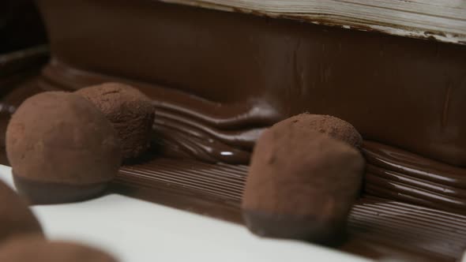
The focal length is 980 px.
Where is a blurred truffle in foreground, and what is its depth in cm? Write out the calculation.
Location: (301, 185)
Endpoints: (252, 231), (345, 143)
Size in pixels = sqrt((345 - 252)^2 + (231 - 143)^2) = 128 px
True size: about 2.8 cm
Depth = focal length * true size / size in pixels = 980 * 2.8 / 128 = 21.4 cm
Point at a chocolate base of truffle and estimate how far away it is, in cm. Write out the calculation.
Location: (295, 227)
Endpoints: (244, 219), (345, 235)
Size in pixels = sqrt((345 - 244)^2 + (235 - 219)^2) = 102 px
True size: about 2.3 cm
Depth = focal length * true size / size in pixels = 980 * 2.3 / 102 = 22.1 cm
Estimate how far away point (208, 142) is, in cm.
28.8
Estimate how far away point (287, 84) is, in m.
0.277
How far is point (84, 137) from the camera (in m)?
0.233
